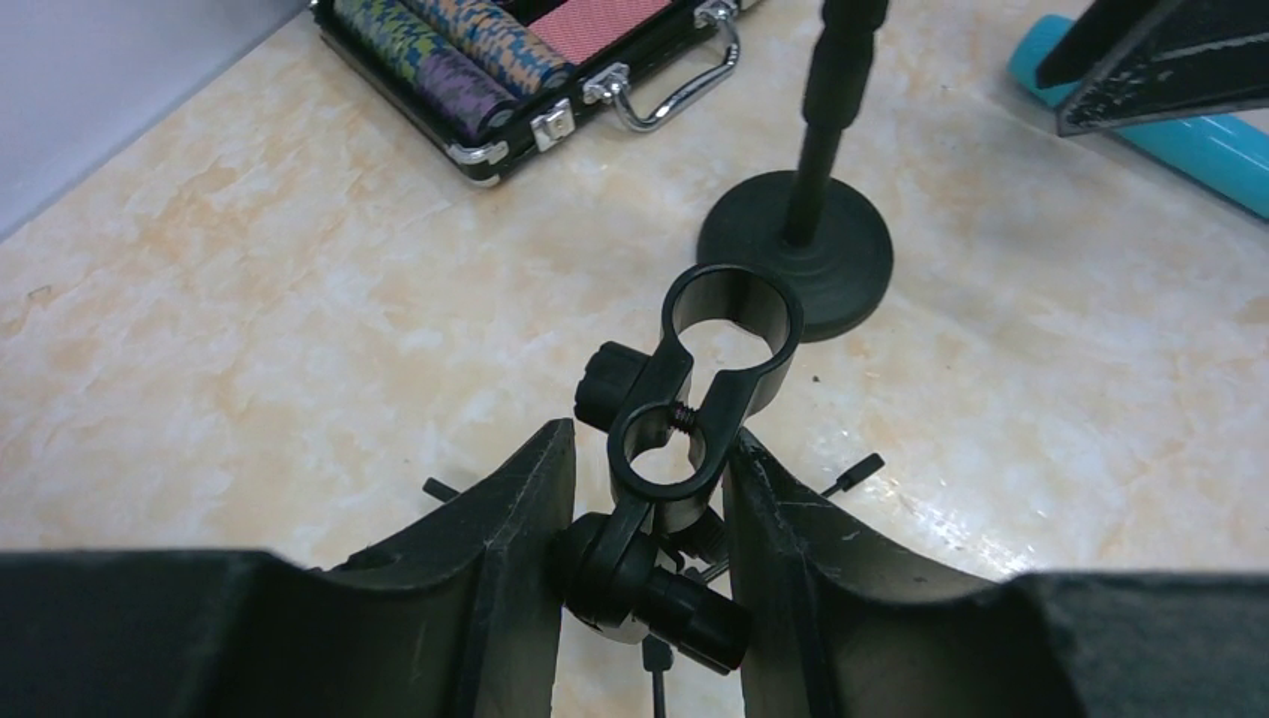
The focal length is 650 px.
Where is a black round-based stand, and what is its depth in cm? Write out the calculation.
Pixel: (834, 269)
Edge pixels: (731, 191), (878, 301)
Span in the image = √((878 − 731)² + (301 − 191)²) = 184 px
Real span ≈ 10.6 cm
Depth = focal length × real span / span in the image = 650 × 10.6 / 184 = 37.4 cm
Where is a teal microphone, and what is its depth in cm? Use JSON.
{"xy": [1214, 148], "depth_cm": 35.7}
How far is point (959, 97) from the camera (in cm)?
42.0
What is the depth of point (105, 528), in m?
0.333
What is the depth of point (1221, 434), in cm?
31.4
